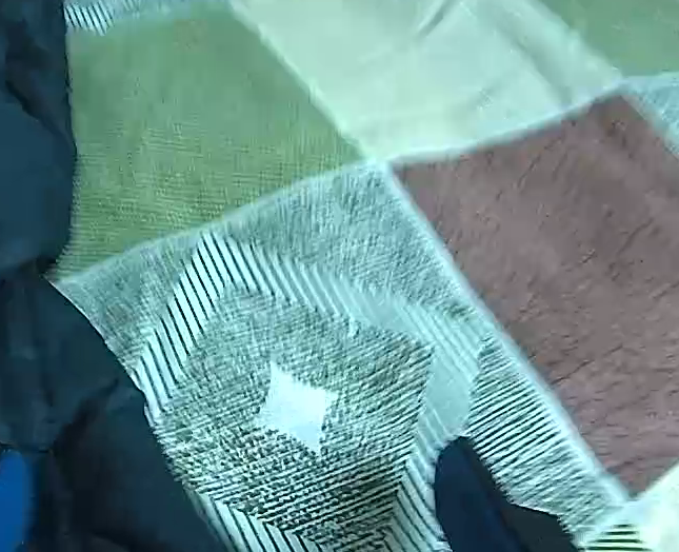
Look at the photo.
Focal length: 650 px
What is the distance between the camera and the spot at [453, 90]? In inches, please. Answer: About 7.7 inches
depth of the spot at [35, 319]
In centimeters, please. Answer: About 12.5 centimeters
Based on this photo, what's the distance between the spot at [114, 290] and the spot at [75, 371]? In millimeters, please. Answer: About 28 millimeters
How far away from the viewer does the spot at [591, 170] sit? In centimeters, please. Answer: About 17.8 centimeters
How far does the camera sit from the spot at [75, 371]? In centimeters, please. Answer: About 12.2 centimeters
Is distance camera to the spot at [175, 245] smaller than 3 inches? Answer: Nope
